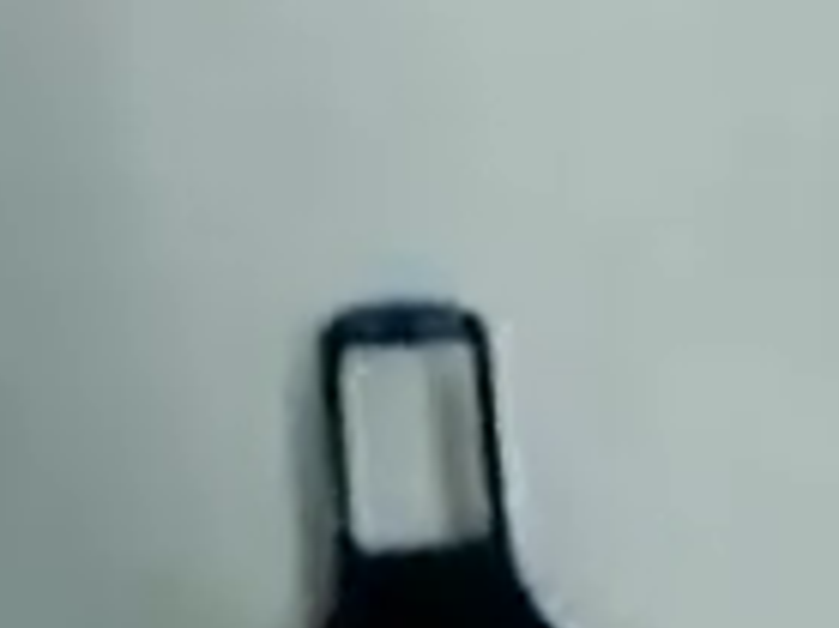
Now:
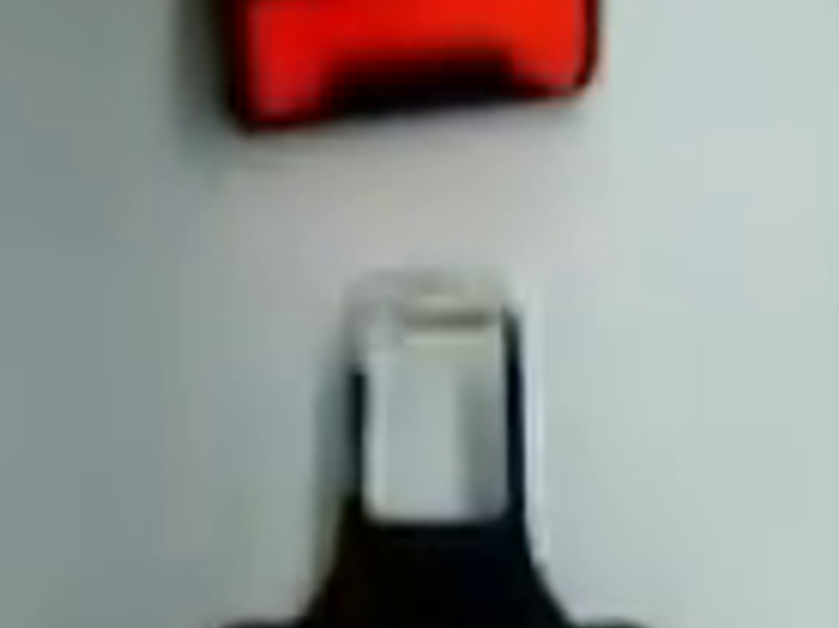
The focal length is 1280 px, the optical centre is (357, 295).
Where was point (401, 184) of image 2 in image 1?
out of view
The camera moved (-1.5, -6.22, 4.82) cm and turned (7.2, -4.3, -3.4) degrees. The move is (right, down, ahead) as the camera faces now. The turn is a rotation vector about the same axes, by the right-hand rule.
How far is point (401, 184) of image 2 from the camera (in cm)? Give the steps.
Same point in image 1: out of view, so can't triangulate
Estimated depth ≈ 16.6 cm
